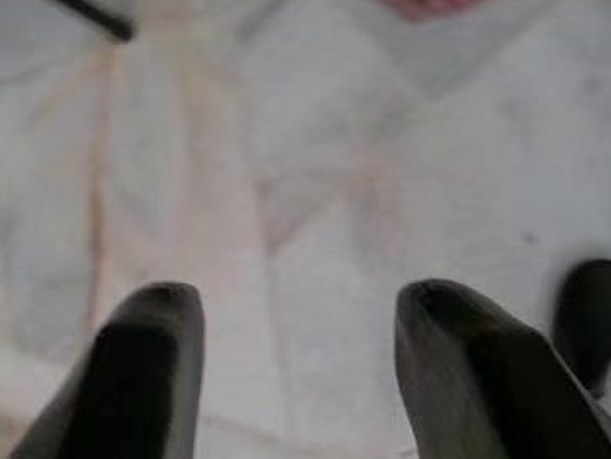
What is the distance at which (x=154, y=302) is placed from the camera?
0.084 metres

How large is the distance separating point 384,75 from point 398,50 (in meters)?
0.027

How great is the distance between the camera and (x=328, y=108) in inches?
26.50

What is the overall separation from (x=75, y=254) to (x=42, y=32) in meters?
0.271

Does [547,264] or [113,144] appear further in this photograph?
[113,144]

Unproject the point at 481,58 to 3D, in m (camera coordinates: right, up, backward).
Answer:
(0.163, 0.161, -0.647)

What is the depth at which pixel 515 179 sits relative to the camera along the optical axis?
2.076 feet

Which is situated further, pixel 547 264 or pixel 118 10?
pixel 118 10

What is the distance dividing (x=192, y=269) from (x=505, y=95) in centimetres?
34.9

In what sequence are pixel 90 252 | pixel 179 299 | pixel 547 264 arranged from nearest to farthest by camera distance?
pixel 179 299
pixel 547 264
pixel 90 252

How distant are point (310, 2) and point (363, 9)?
56mm

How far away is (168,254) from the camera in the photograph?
2.295ft

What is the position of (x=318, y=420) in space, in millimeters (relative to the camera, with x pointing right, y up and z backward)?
(12, -185, -650)

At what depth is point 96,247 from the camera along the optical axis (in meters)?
0.725

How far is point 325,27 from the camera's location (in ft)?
2.242

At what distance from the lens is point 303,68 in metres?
0.683

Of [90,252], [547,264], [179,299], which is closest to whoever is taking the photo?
[179,299]

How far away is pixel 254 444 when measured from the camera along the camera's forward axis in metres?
0.662

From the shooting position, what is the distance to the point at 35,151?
2.499 ft

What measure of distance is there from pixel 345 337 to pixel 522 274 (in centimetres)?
17.3

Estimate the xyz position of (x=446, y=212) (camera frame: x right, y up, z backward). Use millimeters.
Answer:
(131, 16, -643)

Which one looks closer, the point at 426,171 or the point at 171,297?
the point at 171,297

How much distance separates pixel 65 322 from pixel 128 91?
0.879ft
